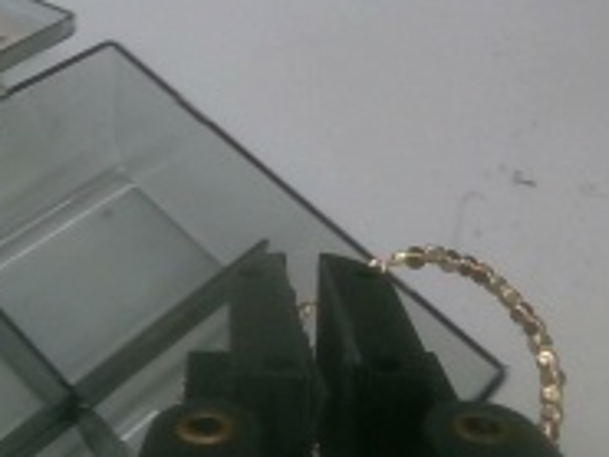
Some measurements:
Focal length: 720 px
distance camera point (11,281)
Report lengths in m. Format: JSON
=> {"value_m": 0.178}
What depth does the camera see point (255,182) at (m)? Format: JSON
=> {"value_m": 0.165}
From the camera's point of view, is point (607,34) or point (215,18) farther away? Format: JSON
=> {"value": "point (607,34)"}
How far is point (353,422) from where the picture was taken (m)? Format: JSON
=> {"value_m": 0.078}
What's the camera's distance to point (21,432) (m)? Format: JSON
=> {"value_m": 0.140}
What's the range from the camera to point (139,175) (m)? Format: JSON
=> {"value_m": 0.200}
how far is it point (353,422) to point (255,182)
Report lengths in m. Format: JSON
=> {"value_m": 0.095}
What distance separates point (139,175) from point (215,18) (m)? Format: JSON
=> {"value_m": 0.084}
